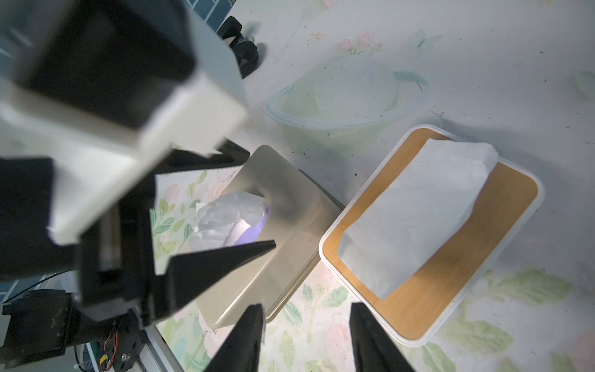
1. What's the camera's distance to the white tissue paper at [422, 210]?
The white tissue paper at [422, 210] sits about 159mm away.
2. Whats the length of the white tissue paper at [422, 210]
Best guess, 133mm.
